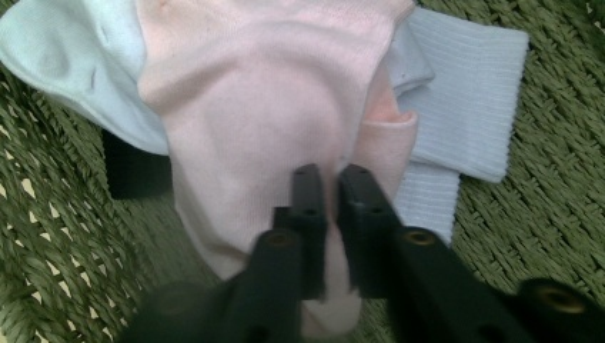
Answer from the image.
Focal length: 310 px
The pink sock seen at x=273, y=100 to the point at x=597, y=183, how far? Use a full sentence. The pink sock seen at x=273, y=100 and the point at x=597, y=183 are 15.7 cm apart.
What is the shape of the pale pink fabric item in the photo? It is long and narrows towards a rounded lower end.
Estimate the extra distance from the camera to the point at x=56, y=225 compared with the point at x=230, y=162. Use a full sentence. The point at x=56, y=225 is more remote from the camera than the point at x=230, y=162 by 2.8 cm.
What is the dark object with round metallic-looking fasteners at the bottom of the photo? A robotic gripper.
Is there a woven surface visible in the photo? Yes, there is.
